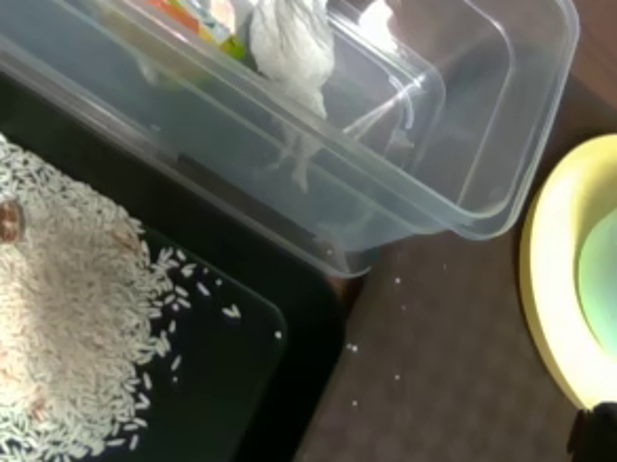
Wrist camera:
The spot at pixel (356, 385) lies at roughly 33 cm from the camera.
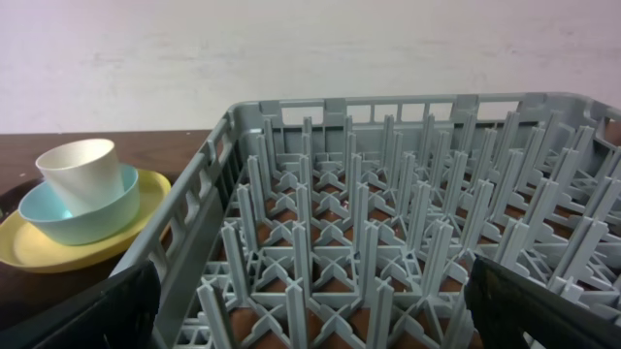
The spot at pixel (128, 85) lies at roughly 60 cm from the camera.
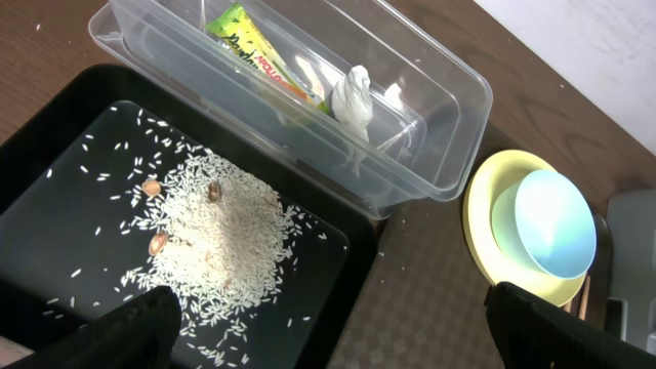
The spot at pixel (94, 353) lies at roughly 6 cm from the camera.
